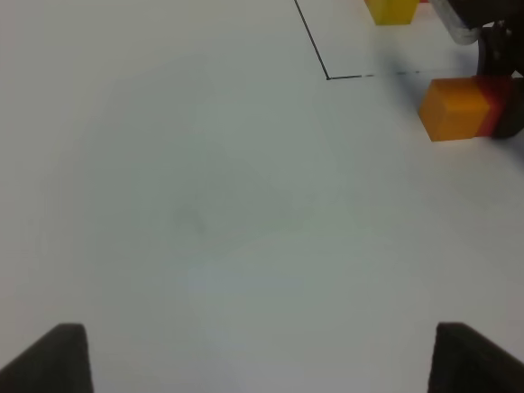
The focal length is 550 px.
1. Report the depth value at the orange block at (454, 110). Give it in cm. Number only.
46.5
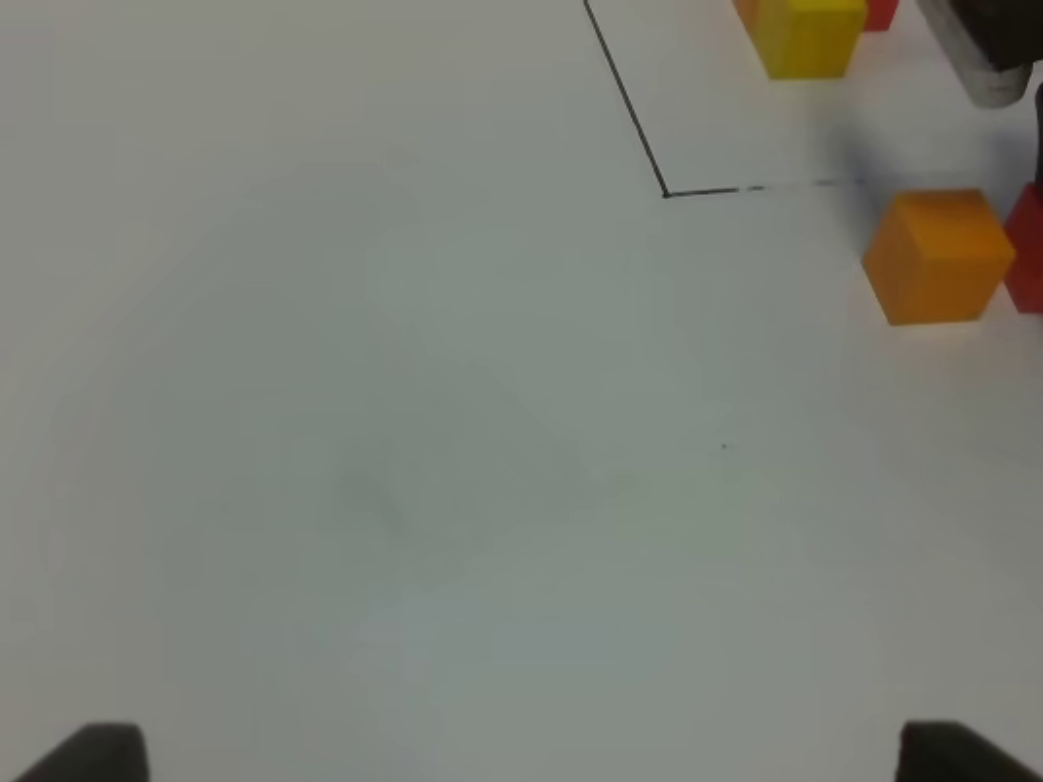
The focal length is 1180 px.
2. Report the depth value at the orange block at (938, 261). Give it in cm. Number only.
46.5
